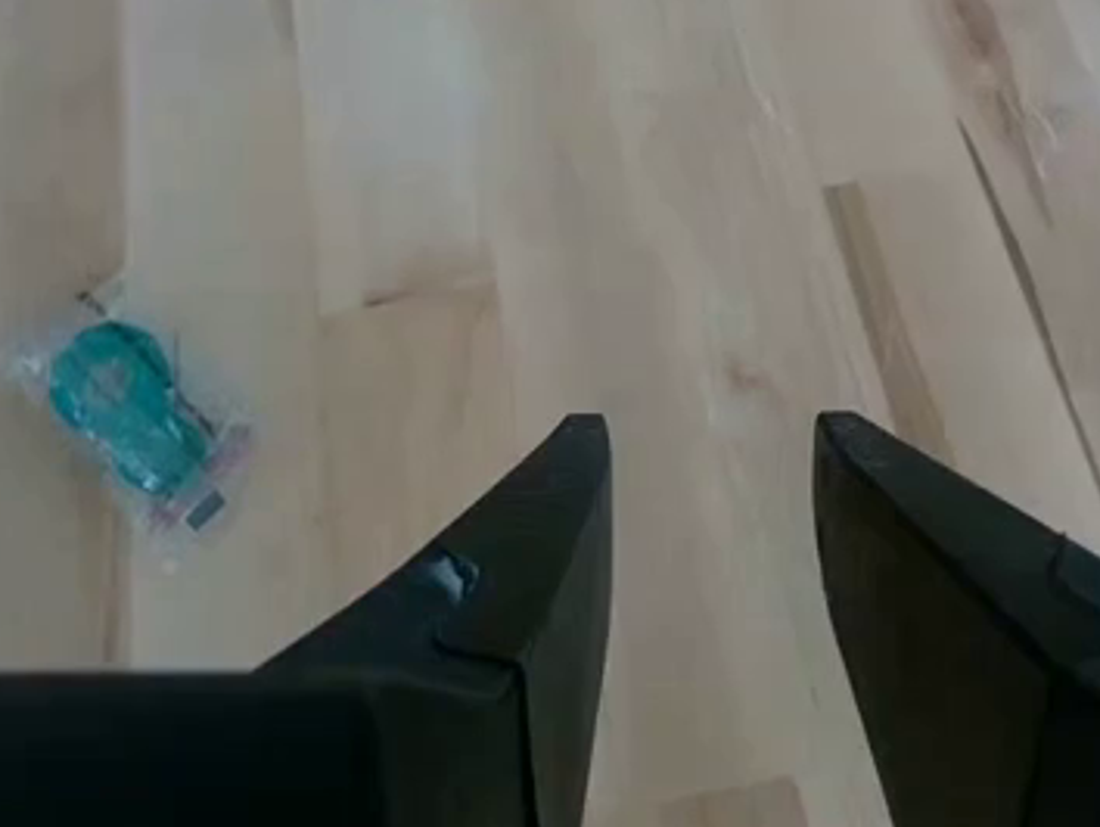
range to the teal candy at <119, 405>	0.224 m
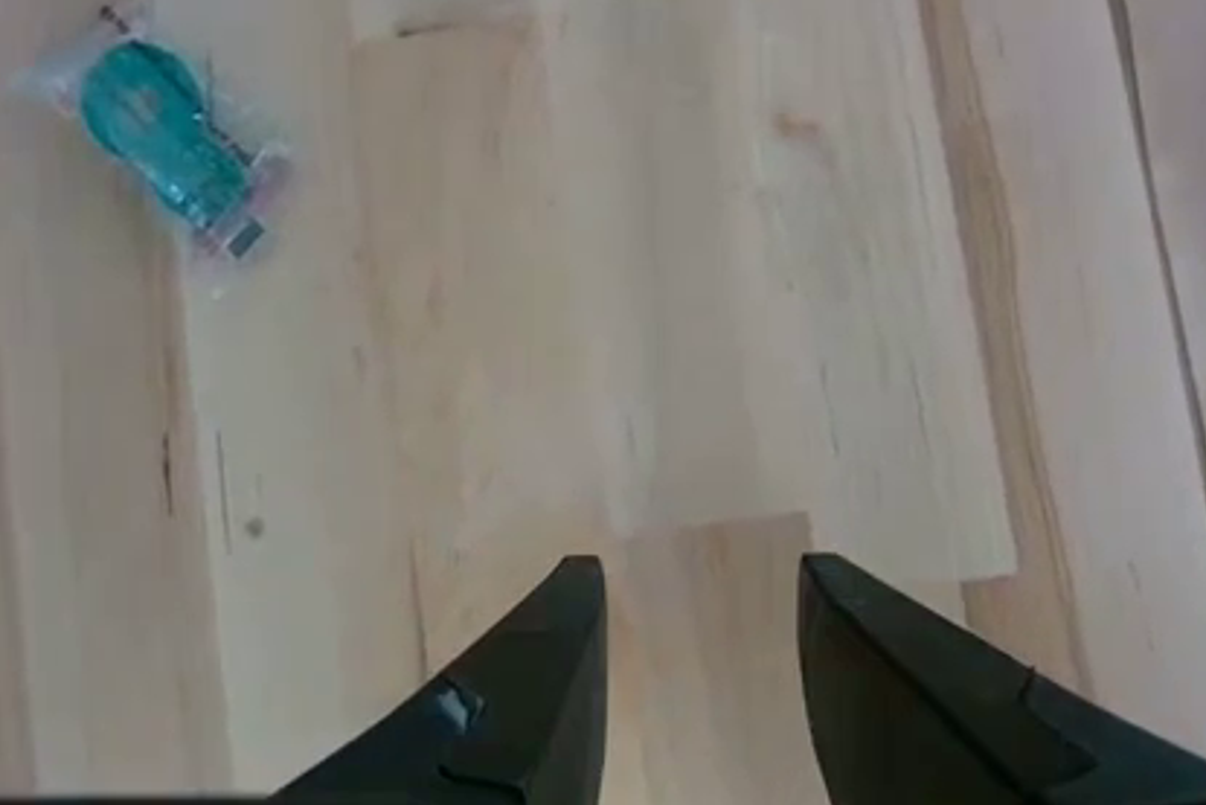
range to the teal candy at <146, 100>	0.207 m
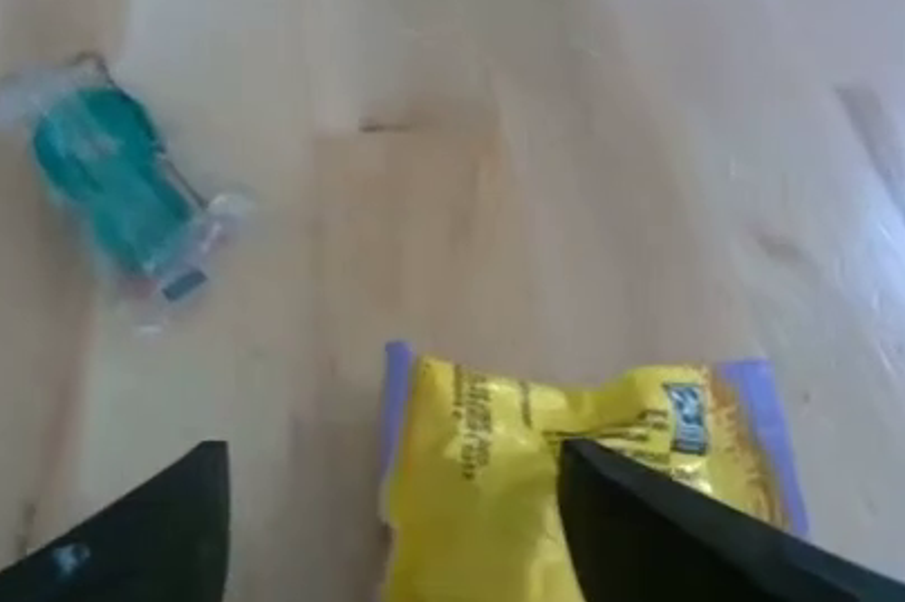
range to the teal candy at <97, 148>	0.147 m
